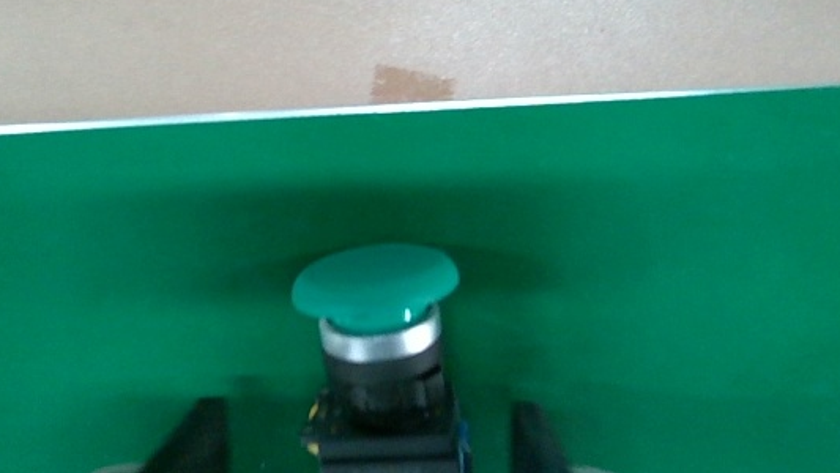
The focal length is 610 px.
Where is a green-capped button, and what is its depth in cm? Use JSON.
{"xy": [369, 289], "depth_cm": 14.5}
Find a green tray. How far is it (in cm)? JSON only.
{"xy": [687, 268], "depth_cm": 15.2}
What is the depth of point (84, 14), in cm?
22.6
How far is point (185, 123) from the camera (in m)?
0.16
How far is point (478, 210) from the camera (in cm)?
15.4
